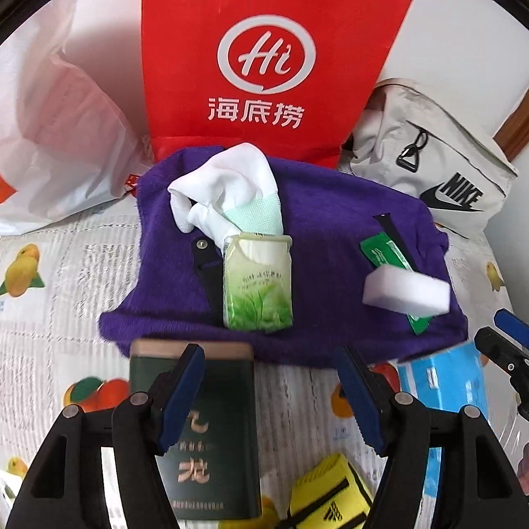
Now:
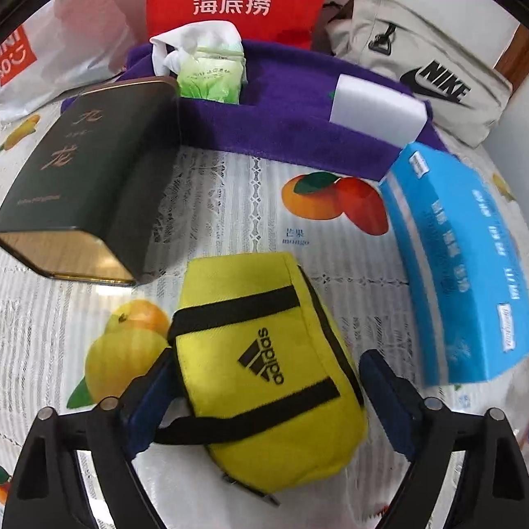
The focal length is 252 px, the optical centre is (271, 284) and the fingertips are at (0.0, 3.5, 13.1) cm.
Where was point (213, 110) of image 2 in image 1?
[276, 345]
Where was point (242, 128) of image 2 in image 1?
[299, 352]
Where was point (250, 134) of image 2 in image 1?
[305, 355]
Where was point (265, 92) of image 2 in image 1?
[302, 257]
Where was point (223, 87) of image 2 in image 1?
[277, 301]
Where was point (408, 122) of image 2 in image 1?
[432, 310]
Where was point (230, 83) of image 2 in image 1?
[284, 295]
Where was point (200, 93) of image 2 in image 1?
[255, 307]
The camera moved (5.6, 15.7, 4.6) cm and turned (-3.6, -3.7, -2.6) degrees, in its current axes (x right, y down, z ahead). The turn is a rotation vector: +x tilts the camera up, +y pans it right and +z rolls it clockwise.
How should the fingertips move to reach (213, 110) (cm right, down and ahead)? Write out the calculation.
Same point in image 1: (276, 345)
Lens distortion: too large to triangulate
Depth by eye ≈ 13.6 cm
Right of the camera ≈ -3.9 cm
Down from the camera ≈ -11.7 cm
From the fingertips = (right, down, depth) − fingertips = (-3.9, -11.7, 13.6) − (0.0, 3.5, 13.1) = (-3.9, -15.2, 0.5) cm
If I closed now, would that point be between the fingertips? no
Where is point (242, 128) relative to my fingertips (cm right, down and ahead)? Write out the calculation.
Same point in image 1: (299, 352)
Lens distortion: too large to triangulate
Depth by eye ≈ 14.9 cm
Right of the camera ≈ -2.0 cm
Down from the camera ≈ -10.8 cm
From the fingertips = (right, down, depth) − fingertips = (-2.0, -10.8, 14.9) − (0.0, 3.5, 13.1) = (-2.0, -14.3, 1.8) cm
If I closed now, would that point be between the fingertips? no
